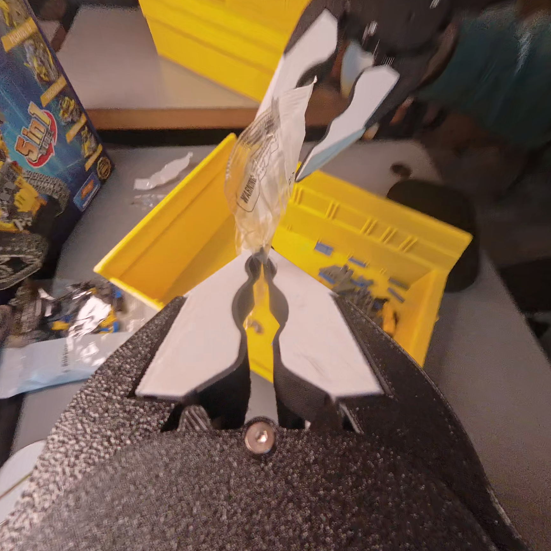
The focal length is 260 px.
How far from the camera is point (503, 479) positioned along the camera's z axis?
25.6 cm

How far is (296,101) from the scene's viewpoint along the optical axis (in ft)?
0.378

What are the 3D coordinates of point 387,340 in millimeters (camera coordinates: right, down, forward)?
(35, 20, 81)

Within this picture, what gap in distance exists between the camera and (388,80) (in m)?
0.192

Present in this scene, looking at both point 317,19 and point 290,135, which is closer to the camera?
point 290,135

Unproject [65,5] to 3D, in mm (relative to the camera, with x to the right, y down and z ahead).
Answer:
(-413, -531, 492)

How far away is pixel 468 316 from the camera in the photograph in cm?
33.0

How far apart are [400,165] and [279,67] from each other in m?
0.328

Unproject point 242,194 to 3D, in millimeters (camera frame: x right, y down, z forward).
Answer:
(-15, -36, 115)

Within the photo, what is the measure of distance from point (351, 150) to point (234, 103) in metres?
0.211

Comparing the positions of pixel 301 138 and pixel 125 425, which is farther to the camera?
pixel 301 138

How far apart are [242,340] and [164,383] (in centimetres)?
2.4

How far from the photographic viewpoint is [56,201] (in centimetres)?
29.9

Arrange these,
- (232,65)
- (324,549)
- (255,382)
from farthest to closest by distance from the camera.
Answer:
1. (232,65)
2. (255,382)
3. (324,549)

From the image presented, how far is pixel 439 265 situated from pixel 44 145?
45.4cm

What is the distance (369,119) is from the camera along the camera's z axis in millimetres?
197

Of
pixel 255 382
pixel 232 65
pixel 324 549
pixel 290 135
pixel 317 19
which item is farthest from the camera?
pixel 232 65

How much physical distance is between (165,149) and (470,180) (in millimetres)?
1696

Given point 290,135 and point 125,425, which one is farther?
point 290,135

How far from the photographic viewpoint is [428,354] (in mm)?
305

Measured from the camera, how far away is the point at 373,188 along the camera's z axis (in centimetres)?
42.0

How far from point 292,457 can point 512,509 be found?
13.66 inches

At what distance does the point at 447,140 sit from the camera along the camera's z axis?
1.637m
